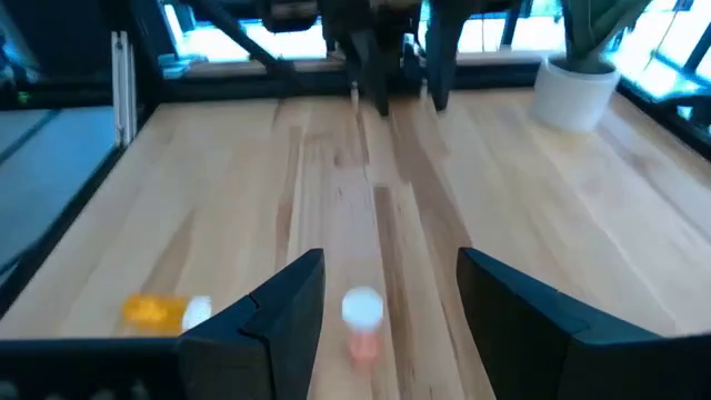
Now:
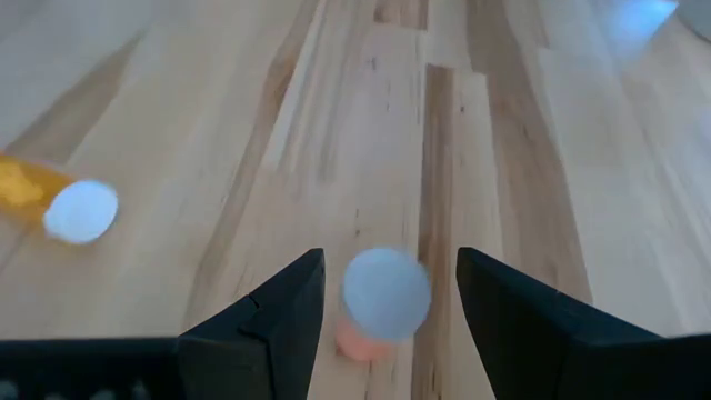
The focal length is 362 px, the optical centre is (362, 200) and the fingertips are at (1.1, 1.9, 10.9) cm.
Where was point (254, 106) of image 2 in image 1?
[273, 237]
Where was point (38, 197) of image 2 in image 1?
[165, 314]
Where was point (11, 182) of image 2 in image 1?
[151, 310]
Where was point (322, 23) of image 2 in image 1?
[303, 175]
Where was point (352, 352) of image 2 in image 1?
[356, 352]
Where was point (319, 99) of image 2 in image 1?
[311, 224]
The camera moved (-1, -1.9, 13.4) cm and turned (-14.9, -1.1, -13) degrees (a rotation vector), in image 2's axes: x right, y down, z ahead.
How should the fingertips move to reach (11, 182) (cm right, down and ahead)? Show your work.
Match in image 1: (151, 310)
Lens distortion: small
Corrected for the turn = (151, 310) rotated by (14.9, 1.1, 13) degrees = (157, 166)
Disparity in x = 157 − 11 = 146 px
Pixels from centre = 157 − 362 = -205 px
Depth = (focal length × move right − pixels from centre × move ahead) / disparity = (362 × (-1) − (-205) × 13.4) / 146 = (-362 − (-2747)) / 146 = 2385 / 146 = 16.3 cm
Right of the camera ≈ -16.0 cm
Down from the camera ≈ -0.8 cm
Offset = (right, down, depth) − fingertips = (-16.0, -0.8, 16.3) − (1.1, 1.9, 10.9) = (-17.1, -2.7, 5.4) cm
Would the fingertips close on that exact spot? no
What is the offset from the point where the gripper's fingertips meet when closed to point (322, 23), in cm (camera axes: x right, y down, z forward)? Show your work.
Match in image 1: (303, 175)
Lens distortion: small
Corrected for the turn = (303, 175) rotated by (14.9, 1.1, 13) degrees = (325, 65)
Disparity in y = 65 − 23 = 42 px
Pixels from centre = 65 − 200 = -135 px
Depth = (focal length × move down − pixels from centre × move ahead) / disparity = (362 × (-1.9) − (-135) × 13.4) / 42 = (-687.8 − (-1809)) / 42 = 1121.2 / 42 = 26.7 cm
Right of the camera ≈ -3.0 cm
Down from the camera ≈ -13.2 cm
Offset = (right, down, depth) − fingertips = (-3.0, -13.2, 26.7) − (1.1, 1.9, 10.9) = (-4.1, -15.1, 15.8) cm
Would the fingertips close on that exact spot? no
